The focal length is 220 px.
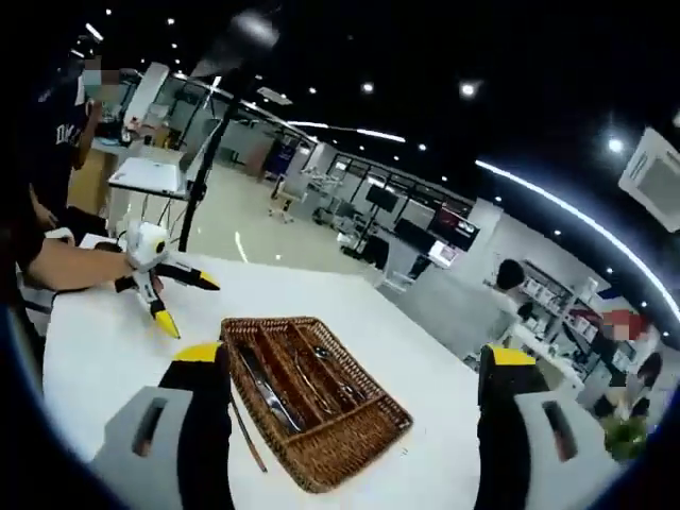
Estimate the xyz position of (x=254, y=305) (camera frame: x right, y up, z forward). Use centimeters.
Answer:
(-25.0, -15.1, 52.4)

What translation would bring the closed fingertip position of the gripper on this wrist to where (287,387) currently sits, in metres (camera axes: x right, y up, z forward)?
(-0.125, -0.192, 0.199)

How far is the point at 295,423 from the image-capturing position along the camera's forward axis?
0.919ft

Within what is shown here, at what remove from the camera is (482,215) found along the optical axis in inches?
167.40

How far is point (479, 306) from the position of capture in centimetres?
86.9

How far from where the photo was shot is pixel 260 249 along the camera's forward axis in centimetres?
266.4

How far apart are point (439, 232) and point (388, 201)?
5.087 feet

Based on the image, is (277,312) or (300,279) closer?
(277,312)

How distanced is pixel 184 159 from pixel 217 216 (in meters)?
2.595

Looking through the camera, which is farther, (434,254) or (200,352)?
(434,254)

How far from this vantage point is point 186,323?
339 mm

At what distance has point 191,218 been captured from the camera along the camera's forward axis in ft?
2.270

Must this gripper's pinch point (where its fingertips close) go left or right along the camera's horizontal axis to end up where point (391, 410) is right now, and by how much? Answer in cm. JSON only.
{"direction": "right", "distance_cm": 6.9}

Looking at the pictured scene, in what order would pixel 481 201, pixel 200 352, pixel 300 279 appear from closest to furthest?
pixel 200 352 < pixel 300 279 < pixel 481 201

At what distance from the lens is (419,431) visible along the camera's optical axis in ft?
1.174

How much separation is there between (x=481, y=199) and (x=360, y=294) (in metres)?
4.635

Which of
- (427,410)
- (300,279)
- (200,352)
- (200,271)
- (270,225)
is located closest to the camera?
(200,352)

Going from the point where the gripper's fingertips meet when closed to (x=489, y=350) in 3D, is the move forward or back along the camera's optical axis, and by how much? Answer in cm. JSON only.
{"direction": "back", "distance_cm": 4.3}

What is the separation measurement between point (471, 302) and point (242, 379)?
95.2cm

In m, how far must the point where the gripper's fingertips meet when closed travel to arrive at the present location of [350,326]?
0.577

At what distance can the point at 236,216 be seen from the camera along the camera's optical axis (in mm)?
3175

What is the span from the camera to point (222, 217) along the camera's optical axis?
2.880 metres

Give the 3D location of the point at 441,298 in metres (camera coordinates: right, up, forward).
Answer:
(0.429, -0.246, 1.000)

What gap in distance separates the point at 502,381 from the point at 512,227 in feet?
16.384

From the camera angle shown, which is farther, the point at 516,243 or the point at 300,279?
the point at 516,243

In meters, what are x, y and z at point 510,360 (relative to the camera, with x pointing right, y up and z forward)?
(0.069, -0.050, 0.071)

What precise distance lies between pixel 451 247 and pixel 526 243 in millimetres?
2451
